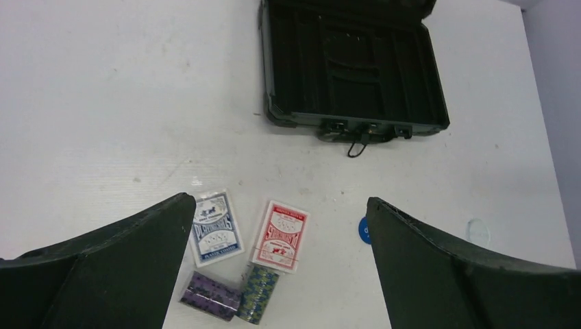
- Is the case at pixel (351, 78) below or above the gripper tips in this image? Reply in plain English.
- In the image, the case at pixel (351, 78) is above the gripper tips.
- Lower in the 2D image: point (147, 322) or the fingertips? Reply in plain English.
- Point (147, 322) is lower in the 2D image.
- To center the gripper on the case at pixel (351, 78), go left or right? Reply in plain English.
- Right for the case at pixel (351, 78).
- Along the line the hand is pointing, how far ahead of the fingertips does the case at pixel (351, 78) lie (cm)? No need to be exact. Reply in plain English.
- 35cm in the pointing direction.
